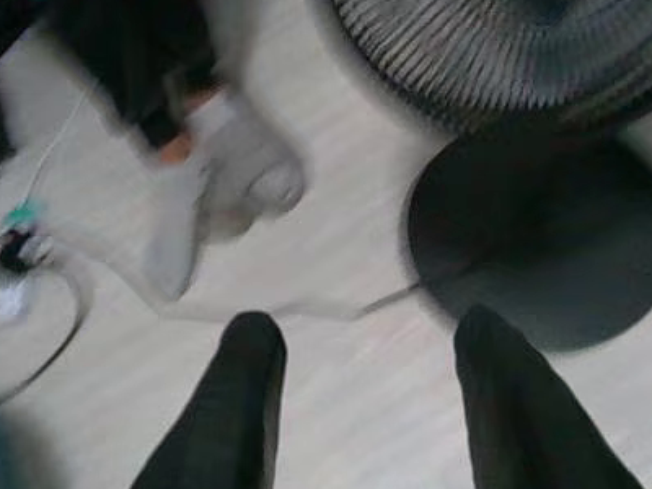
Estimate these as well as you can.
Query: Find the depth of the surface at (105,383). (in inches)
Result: 34.9
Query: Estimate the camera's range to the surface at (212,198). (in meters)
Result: 0.941
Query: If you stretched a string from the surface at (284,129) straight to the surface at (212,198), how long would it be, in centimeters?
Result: 15.8
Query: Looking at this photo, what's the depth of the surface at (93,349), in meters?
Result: 0.913
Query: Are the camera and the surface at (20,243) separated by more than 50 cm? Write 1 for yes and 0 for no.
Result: 1
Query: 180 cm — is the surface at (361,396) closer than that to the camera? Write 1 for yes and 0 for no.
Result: 1
